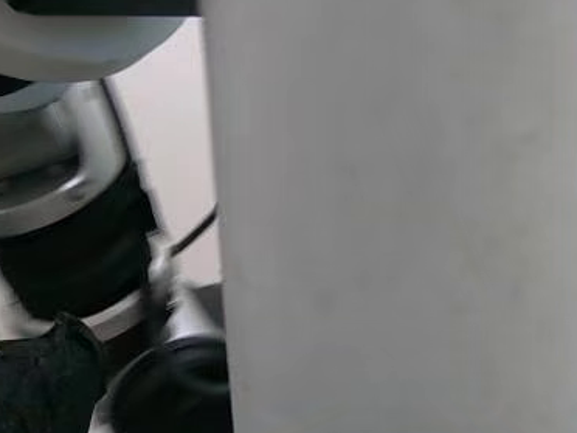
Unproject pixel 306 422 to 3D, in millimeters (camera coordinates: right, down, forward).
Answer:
(2, 20, 61)

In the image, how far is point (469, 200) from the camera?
5.5cm

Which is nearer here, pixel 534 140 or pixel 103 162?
pixel 534 140

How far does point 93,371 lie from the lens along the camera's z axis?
0.098 metres

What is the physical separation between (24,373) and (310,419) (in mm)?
39

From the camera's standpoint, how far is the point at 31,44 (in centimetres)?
11.1

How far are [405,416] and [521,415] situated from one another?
0.036ft

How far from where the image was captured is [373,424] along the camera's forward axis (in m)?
0.059

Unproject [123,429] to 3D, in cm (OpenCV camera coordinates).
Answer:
(-7.2, 9.4, 27.2)

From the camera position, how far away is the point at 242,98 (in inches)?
2.43

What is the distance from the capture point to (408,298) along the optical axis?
57 millimetres

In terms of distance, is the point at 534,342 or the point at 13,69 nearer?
the point at 534,342

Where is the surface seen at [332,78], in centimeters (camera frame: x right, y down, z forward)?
(0.4, -1.2, 5.7)

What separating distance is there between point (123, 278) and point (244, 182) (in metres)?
0.194

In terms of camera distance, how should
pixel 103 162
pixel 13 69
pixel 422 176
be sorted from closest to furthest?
pixel 422 176, pixel 13 69, pixel 103 162

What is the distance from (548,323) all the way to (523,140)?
1.7 centimetres

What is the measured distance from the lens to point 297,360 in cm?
6.1

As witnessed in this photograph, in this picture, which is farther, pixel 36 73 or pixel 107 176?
pixel 107 176

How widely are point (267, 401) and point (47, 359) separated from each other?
0.036m

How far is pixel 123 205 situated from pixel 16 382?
0.533 feet

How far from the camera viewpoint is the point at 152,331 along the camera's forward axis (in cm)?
26.4

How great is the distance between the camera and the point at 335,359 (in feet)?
0.195

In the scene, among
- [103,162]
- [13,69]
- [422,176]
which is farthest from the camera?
[103,162]
